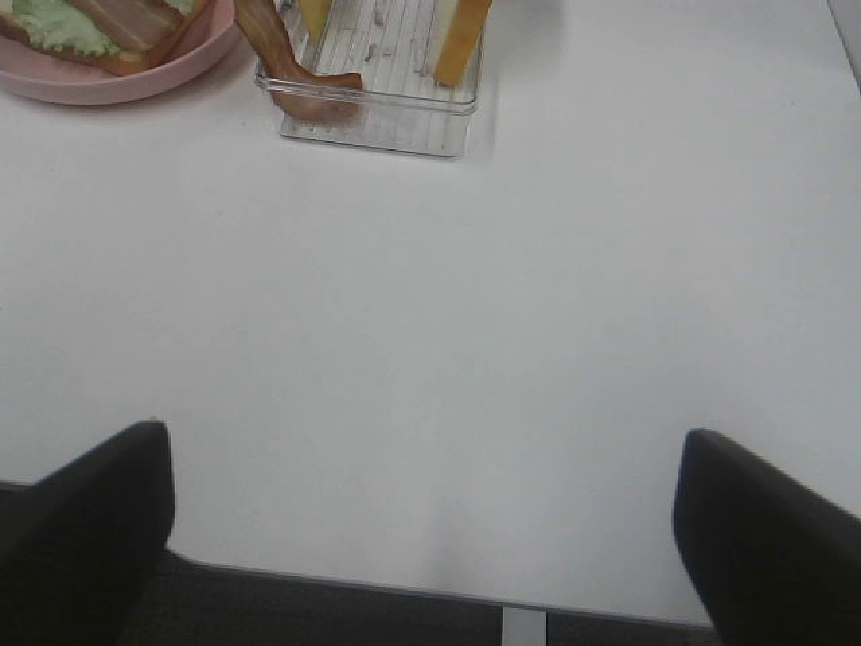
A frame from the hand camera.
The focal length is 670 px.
Scanning sideways across the image, starting from which edge, left or right, would the bacon strip @ x=136, y=26 turn up later? Return JSON. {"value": "right"}
For someone being photographed and looking back at this camera, is the pink plate @ x=34, y=74 on their left or right? Return JSON. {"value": "right"}
